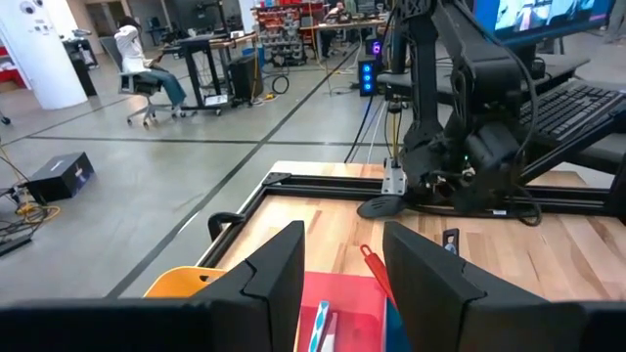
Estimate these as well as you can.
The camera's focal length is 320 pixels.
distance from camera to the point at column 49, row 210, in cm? approx. 253cm
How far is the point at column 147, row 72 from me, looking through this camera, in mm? approx. 3634mm
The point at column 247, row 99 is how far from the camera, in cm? approx. 442cm
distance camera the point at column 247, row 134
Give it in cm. approx. 350cm
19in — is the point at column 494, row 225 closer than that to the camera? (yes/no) no
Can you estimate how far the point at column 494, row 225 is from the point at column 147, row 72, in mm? approx. 4020mm
